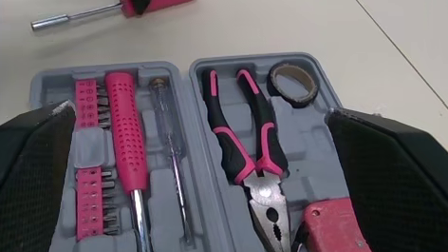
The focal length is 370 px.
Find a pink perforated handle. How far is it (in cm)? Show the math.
Position in the image: (129, 146)
Edge pixels: (113, 134), (141, 130)
Size in pixels = √((141 - 113)² + (134 - 130)²) = 28 px
True size ≈ 2.1 cm
Depth = focal length × true size / size in pixels = 370 × 2.1 / 28 = 27.8 cm
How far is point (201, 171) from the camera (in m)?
0.259
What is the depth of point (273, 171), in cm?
26.4
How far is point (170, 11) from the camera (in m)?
0.380
